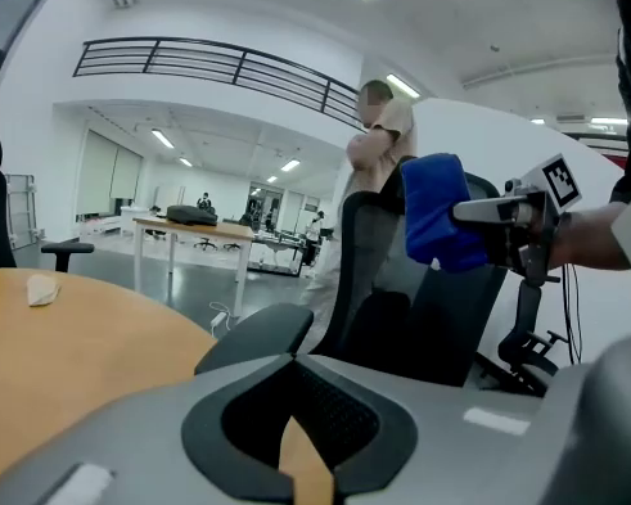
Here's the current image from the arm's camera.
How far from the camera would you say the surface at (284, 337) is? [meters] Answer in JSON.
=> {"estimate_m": 0.25}
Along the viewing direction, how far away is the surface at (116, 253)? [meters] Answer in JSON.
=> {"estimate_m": 2.20}
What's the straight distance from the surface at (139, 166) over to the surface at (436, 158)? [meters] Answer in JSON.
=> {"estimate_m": 7.57}
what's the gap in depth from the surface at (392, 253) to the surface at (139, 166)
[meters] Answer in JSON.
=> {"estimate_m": 3.93}
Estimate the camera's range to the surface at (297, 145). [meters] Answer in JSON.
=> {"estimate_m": 3.50}
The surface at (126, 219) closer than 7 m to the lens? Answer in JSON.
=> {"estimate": true}
